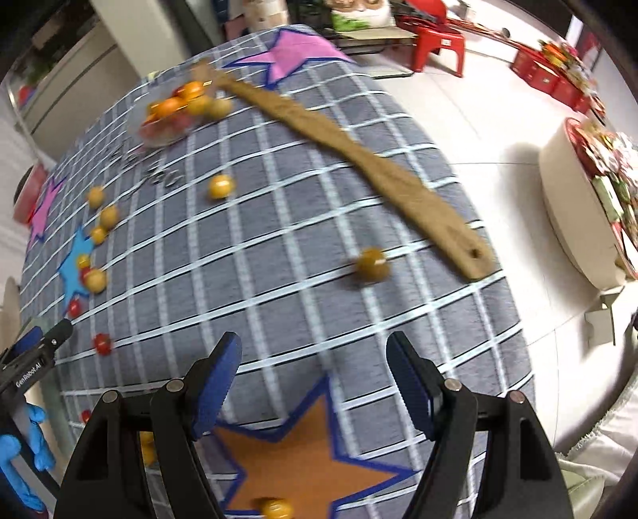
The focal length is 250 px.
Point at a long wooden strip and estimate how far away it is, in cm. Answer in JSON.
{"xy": [359, 159], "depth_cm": 17.8}
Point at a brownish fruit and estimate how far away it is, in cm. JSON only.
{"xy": [371, 264], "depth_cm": 14.6}
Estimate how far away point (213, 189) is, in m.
0.182
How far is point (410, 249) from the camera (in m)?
0.162
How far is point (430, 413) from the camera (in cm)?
6.2
